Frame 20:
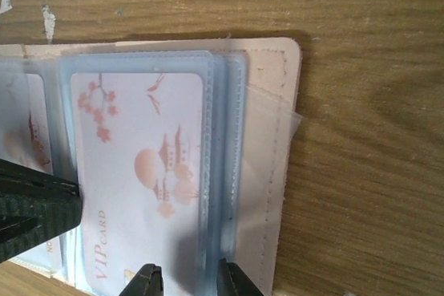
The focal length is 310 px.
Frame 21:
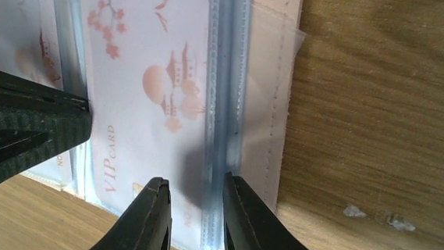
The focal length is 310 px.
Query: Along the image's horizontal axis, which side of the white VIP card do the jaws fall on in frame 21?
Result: right
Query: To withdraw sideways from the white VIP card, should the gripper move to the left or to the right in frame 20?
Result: right
